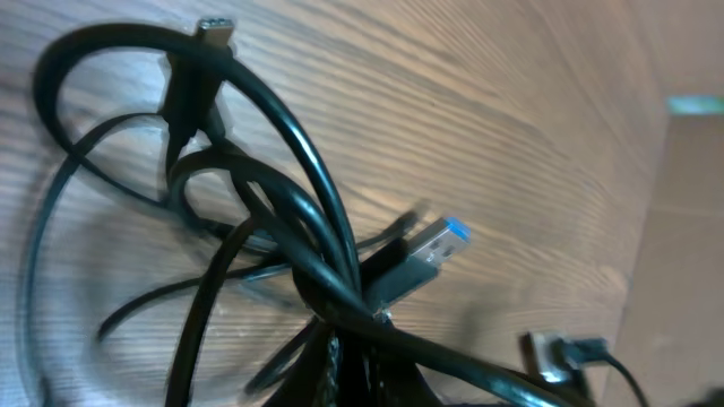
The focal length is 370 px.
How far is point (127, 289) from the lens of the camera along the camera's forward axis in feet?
0.532

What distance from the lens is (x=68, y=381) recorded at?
0.153m

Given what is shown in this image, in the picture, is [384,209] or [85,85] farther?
[384,209]

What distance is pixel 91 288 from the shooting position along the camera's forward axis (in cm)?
15.3

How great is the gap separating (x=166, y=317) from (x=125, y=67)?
0.372 ft

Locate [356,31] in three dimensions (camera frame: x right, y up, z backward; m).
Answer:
(-0.004, 0.105, -0.222)

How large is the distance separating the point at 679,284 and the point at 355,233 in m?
0.831

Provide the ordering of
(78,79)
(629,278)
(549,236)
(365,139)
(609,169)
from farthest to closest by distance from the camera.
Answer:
(629,278)
(609,169)
(549,236)
(365,139)
(78,79)

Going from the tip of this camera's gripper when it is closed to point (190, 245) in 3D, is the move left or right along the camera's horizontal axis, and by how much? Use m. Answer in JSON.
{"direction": "left", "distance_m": 0.083}

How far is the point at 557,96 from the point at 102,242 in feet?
1.453

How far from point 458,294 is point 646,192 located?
2.205 ft

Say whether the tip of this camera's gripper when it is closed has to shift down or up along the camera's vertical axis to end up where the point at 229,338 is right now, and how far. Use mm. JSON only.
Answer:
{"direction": "down", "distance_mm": 39}

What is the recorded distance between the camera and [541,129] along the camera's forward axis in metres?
0.402

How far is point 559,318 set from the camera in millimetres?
531

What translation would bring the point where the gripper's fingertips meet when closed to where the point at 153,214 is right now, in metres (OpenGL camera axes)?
(-0.094, 0.029, -0.069)

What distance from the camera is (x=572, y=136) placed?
46.1cm

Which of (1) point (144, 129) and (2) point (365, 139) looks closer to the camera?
(1) point (144, 129)

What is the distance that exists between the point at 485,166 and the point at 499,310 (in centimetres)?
16.8

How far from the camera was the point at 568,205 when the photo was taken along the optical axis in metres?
0.487

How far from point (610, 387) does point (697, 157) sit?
0.521 metres

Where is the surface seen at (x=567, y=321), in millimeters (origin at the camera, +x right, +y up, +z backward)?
(310, -179, -555)

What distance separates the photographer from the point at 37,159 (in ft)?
0.448

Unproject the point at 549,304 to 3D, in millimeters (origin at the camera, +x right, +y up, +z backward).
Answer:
(252, -137, -496)

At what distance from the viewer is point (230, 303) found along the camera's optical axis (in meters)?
0.195

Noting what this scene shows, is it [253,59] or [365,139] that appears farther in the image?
[365,139]

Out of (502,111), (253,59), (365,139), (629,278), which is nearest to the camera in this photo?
(253,59)

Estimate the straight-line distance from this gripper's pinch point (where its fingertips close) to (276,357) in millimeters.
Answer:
147
